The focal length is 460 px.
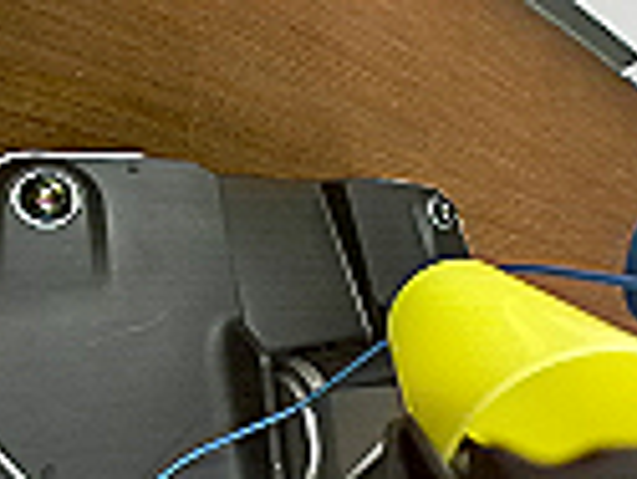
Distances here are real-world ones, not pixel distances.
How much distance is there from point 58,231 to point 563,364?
0.433 meters

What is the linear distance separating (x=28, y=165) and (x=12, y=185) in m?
0.025

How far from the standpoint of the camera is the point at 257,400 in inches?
16.97

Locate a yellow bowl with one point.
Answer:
[542, 374]

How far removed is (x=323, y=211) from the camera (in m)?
0.682

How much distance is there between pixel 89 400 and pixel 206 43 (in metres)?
0.656

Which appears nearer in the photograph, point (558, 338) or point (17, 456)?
point (558, 338)

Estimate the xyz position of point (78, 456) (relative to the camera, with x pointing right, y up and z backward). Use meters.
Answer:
(-0.199, -0.181, -0.396)

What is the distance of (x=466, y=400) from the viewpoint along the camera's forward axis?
14.0 centimetres

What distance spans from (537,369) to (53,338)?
410 mm

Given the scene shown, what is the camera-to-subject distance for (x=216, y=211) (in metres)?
0.524

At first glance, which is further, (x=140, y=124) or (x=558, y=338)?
(x=140, y=124)

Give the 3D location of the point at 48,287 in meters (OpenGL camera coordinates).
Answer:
(-0.240, -0.043, -0.424)

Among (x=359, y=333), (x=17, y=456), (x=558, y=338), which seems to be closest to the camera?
(x=558, y=338)

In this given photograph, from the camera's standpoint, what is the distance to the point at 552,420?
0.170m

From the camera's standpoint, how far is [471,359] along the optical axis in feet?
0.492

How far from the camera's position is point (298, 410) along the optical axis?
15.54 inches

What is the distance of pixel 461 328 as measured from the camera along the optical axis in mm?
166
